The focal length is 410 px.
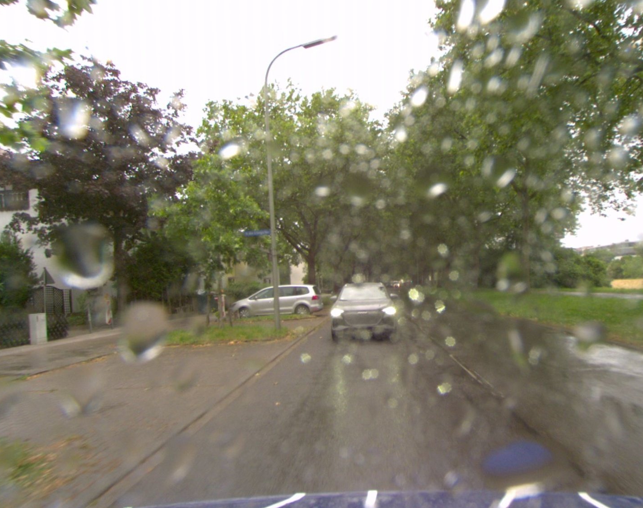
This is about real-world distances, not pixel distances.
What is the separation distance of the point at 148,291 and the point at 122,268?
8.06 ft

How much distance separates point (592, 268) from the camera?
1756 inches

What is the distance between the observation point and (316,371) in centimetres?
805

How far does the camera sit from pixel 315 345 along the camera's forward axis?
38.0 feet

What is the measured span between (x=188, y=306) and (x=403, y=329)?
16.0m

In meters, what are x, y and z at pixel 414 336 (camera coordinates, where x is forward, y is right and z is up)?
(12.46, 3.00, -2.58)

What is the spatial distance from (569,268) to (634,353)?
40.7m

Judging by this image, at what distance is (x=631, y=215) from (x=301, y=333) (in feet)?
72.8

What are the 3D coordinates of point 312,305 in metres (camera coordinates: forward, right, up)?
(20.74, -0.31, -2.59)

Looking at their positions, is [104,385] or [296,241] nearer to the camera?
[104,385]

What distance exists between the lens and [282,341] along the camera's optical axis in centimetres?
1230

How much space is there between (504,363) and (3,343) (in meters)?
14.4

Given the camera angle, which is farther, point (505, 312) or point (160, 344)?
point (505, 312)

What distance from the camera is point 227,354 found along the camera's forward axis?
1082 centimetres

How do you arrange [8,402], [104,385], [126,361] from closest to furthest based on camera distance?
[8,402] → [104,385] → [126,361]

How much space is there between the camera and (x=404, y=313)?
21.4m

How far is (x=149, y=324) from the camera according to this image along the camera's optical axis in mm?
21221

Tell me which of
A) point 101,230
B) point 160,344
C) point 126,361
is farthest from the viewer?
point 101,230

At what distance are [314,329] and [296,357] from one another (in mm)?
5774

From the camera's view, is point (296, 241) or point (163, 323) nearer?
point (163, 323)

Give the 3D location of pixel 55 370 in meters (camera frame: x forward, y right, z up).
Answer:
(9.93, -5.86, -2.64)

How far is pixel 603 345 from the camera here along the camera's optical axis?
8.83 metres

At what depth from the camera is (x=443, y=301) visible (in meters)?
30.8
